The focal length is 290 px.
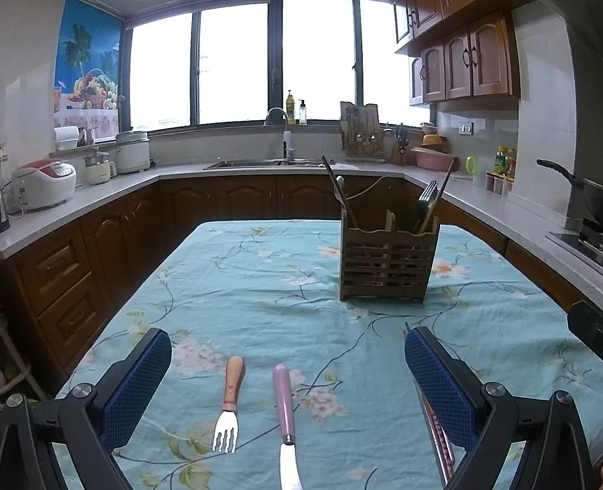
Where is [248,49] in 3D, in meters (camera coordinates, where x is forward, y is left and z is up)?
(1.834, 0.393, 1.533)

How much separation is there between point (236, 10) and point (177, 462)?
2601 millimetres

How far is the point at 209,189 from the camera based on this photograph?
1.51 metres

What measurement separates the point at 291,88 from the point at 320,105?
0.869 ft

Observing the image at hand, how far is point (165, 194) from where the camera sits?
4.959 feet

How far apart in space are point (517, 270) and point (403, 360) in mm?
419

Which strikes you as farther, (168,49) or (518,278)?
(168,49)

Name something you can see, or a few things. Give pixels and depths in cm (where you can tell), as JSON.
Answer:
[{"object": "chopsticks", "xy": [438, 440], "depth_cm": 20.0}, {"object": "butter knife", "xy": [287, 430], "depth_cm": 22.3}, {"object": "fork", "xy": [231, 402], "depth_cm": 24.9}, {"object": "sink", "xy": [256, 162]}, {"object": "wooden slatted utensil holder", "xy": [387, 261], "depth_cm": 41.4}, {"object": "blue floral cloth", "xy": [261, 292], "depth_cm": 44.4}]

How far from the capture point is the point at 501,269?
511 mm

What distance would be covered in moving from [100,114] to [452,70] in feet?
7.90

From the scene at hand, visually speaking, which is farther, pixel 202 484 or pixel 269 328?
pixel 269 328

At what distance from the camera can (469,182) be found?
137.3cm

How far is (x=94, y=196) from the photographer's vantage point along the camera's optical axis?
1.02m

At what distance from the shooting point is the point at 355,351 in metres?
0.33

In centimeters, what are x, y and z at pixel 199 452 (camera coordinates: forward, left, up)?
(19.3, 8.9, -18.6)

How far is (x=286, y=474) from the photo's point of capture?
0.18 m

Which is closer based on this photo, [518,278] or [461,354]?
[461,354]

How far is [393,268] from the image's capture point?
1.375 feet
